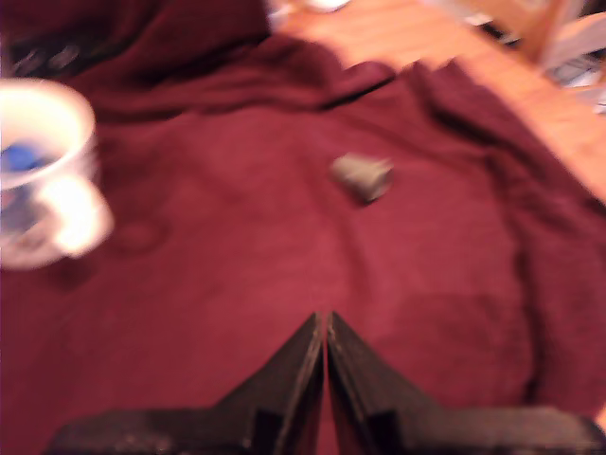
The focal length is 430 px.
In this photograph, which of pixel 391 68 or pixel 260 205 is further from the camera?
pixel 391 68

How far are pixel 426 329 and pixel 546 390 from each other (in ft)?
0.28

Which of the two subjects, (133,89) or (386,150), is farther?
(386,150)

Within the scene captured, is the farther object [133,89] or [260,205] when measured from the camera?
[133,89]

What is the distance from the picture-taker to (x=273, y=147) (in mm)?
394

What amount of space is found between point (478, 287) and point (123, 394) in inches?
10.26

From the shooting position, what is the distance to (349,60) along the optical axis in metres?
0.53

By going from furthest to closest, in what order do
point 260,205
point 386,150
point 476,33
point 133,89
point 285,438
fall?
point 476,33, point 386,150, point 133,89, point 260,205, point 285,438

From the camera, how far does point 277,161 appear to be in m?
0.38

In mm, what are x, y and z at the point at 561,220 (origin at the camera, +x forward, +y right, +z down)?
(379, 226, -10)

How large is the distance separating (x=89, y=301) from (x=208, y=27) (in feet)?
0.84

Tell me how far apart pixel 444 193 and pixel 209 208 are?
0.21 m

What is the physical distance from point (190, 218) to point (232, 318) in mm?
89

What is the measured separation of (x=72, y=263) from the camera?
0.28 metres

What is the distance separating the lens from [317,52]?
0.42 m

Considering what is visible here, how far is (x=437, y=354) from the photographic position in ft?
0.97

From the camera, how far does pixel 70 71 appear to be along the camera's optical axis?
369mm

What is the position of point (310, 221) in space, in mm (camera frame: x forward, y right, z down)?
(349, 4, -8)

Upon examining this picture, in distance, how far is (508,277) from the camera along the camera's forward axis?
0.35 meters

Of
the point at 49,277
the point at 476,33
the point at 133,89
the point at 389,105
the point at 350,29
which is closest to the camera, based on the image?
the point at 49,277

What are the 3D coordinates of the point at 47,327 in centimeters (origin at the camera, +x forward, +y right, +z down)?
(25.7, -15.4, 5.7)

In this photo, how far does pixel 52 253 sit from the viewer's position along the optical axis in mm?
278

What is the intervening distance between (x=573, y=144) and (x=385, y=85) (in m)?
0.24
